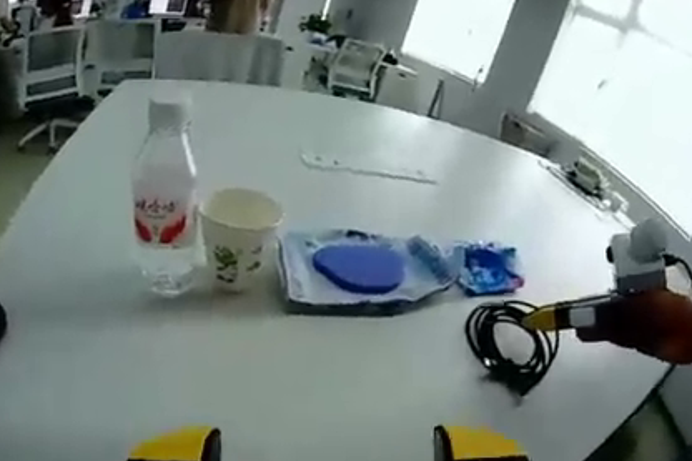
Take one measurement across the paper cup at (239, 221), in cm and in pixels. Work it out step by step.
Actual size: about 8.5 cm
Edge pixels: (213, 272), (255, 191)
Apparent size = sqrt((255 - 213)^2 + (272 - 191)^2) = 91 px
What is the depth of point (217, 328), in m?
0.29
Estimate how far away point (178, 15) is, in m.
2.38
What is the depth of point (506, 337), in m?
0.38
